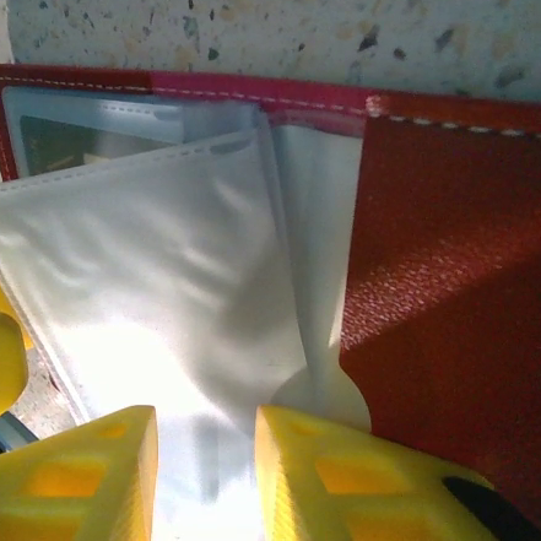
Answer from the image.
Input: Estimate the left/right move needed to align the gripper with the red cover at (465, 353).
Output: 3.4 centimeters right
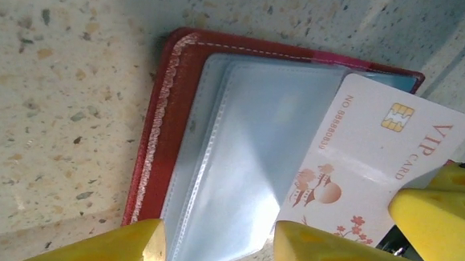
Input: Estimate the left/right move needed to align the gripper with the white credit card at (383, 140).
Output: 7.0 centimeters right
